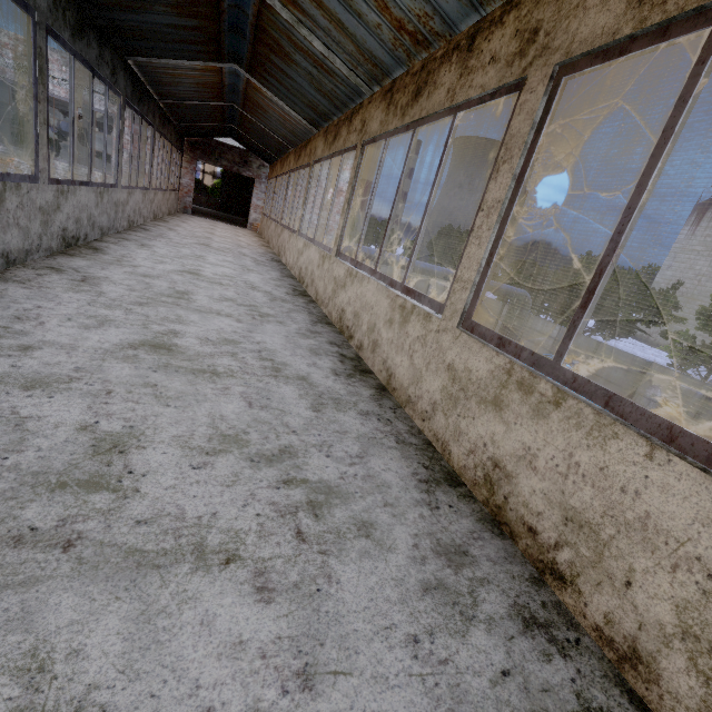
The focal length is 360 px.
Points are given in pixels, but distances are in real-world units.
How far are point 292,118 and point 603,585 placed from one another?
8.93 metres

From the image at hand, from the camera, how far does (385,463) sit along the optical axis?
214cm

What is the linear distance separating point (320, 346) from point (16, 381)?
7.90ft

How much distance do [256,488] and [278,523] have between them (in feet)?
0.73

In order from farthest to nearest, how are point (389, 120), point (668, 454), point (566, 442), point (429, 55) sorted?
point (389, 120), point (429, 55), point (566, 442), point (668, 454)

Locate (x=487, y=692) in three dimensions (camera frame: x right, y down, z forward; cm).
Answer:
(42, 107, 113)

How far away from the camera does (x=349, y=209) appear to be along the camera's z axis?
494 centimetres

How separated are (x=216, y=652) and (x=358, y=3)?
467 cm

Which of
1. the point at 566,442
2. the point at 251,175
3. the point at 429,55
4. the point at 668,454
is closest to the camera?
the point at 668,454

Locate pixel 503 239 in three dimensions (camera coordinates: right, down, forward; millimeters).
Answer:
(914, -721, 2207)

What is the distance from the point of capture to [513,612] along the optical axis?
1.42m

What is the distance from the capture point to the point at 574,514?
1536 mm

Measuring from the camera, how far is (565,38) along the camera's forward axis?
1.90m

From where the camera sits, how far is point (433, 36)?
3090mm

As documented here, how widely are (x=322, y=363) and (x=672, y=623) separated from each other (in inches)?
107

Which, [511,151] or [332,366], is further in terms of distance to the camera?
[332,366]

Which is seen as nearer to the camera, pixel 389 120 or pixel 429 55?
pixel 429 55

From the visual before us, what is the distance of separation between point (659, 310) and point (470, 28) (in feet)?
87.3

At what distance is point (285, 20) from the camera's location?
4223mm

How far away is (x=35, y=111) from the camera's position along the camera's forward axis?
11.8 ft

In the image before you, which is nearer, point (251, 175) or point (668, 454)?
point (668, 454)

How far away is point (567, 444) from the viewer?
1.60 metres

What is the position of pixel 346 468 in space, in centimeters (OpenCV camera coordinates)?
(-5, 63, 199)
